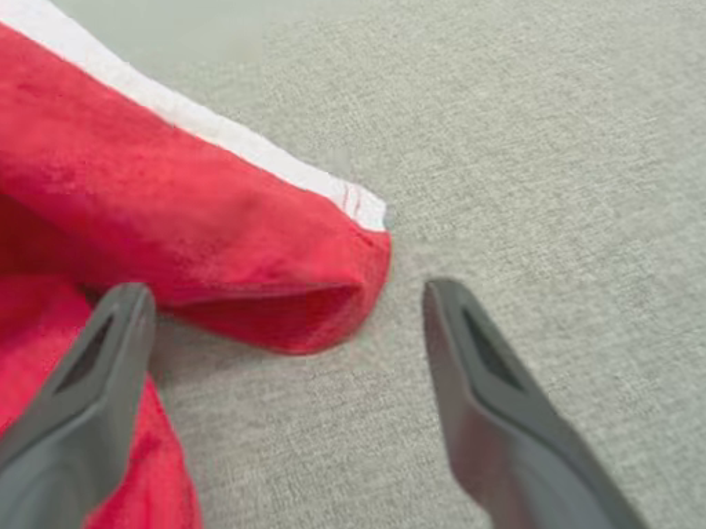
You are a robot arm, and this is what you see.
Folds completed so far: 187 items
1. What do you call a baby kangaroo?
A joey
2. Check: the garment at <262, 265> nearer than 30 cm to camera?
yes
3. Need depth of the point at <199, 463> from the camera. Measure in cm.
17.6
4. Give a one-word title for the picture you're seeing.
Fabric
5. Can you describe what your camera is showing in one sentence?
A red piece of fabric with a white band along one edge lies in loose folds on a greyish woven surface, with two grey gripper fingers reaching in from the bottom.
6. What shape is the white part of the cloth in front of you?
A long, narrow strip
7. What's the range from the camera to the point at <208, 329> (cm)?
20.5
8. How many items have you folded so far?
187 items
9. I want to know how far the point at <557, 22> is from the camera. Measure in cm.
33.0
